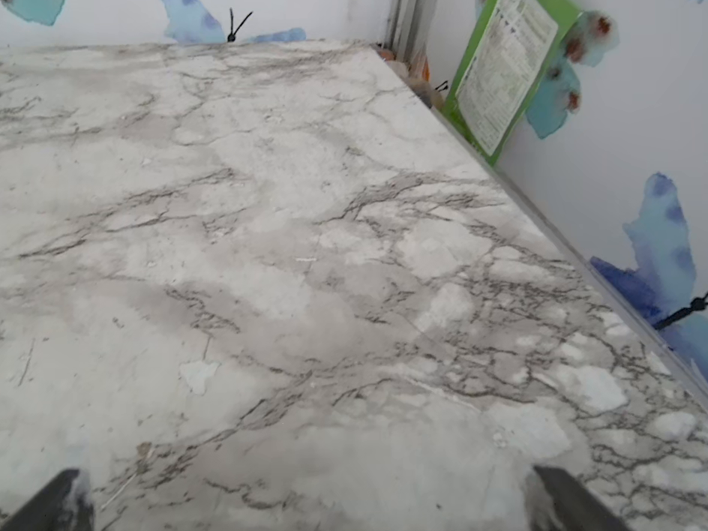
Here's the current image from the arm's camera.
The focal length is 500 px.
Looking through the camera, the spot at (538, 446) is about 21.6 centimetres away.
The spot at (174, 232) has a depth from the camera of 25.5 centimetres.
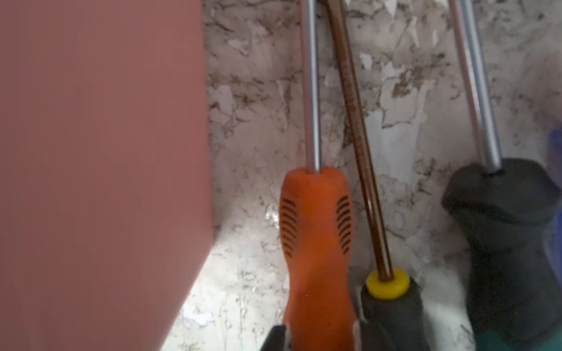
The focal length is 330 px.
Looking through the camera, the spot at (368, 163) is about 10.2 centimetres away.
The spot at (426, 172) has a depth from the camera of 10.3 centimetres.
